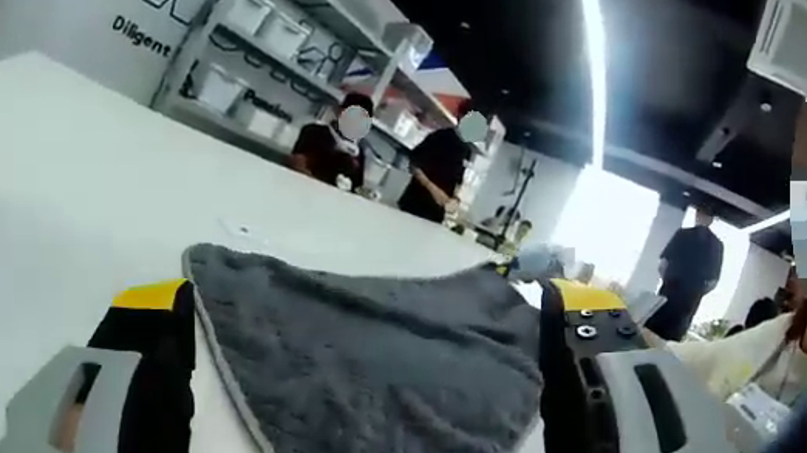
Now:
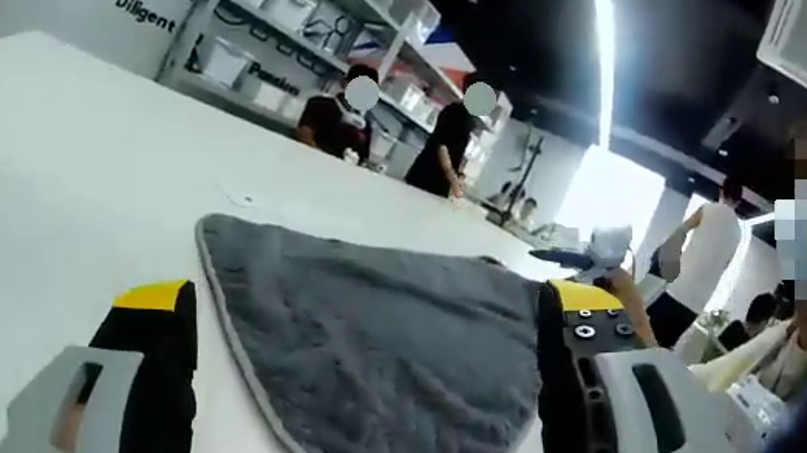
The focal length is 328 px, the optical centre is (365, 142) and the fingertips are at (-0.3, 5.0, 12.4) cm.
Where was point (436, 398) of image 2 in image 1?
[424, 423]
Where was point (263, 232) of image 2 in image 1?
[252, 263]
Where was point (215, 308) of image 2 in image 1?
[205, 339]
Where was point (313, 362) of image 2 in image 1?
[303, 391]
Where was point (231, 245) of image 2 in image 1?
[218, 275]
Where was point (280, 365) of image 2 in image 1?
[271, 394]
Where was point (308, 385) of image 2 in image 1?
[298, 413]
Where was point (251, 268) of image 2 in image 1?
[240, 298]
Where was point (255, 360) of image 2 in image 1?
[246, 390]
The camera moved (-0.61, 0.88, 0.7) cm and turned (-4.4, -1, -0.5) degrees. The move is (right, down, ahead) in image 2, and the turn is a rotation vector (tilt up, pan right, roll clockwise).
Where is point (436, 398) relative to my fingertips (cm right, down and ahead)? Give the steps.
In image 1: (424, 423)
Lens distortion: too large to triangulate
Depth ≈ 17.7 cm
Right of the camera ≈ 5.1 cm
Down from the camera ≈ 18.2 cm
From the fingertips = (right, down, depth) - fingertips = (5.1, 18.2, 17.7) - (-0.3, 5.0, 12.4) = (5.4, 13.2, 5.3) cm
Between the fingers? no
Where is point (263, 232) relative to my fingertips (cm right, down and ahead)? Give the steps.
In image 1: (252, 263)
Lens distortion: small
Without the rotation = (252, 263) rotated by (4.4, 1, 0.5) degrees = (260, 234)
Parallax in x = 260 - 263 = -3 px, too small to triangulate
Depth ≈ 32.4 cm
Right of the camera ≈ -10.7 cm
Down from the camera ≈ 9.5 cm
From the fingertips = (right, down, depth) - fingertips = (-10.7, 9.5, 32.4) - (-0.3, 5.0, 12.4) = (-10.4, 4.5, 20.0) cm
Between the fingers? no
